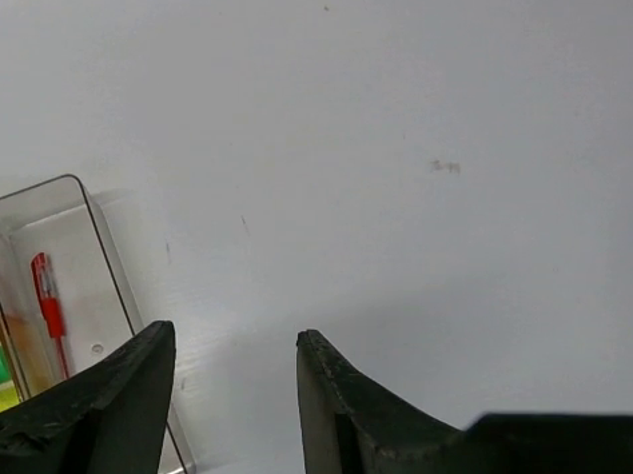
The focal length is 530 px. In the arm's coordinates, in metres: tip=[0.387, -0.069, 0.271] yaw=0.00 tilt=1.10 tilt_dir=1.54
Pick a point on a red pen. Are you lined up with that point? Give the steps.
Red pen: at (42, 266)
Going straight down, the gripper lands at: (229, 372)
Error right in the image ≈ -0.146 m
Error up in the image ≈ 0.079 m
Image right, in the arm's axes = (cos(yaw), sin(yaw)) = (cos(0.00), sin(0.00)) = (1.000, 0.000)
Image up, in the arm's axes = (-sin(yaw), cos(yaw)) = (0.000, 1.000)
Move = error right × image right + error up × image up = -0.146 × (1.000, 0.000) + 0.079 × (0.000, 1.000) = (-0.146, 0.079) m
Goal = tip + move = (0.387, -0.069) + (-0.146, 0.079) = (0.241, 0.010) m
Length of the move = √((-0.146)² + 0.079²) = 0.166 m
Lined up (within 0.02 m)? 0.166 ≥ 0.02, so no
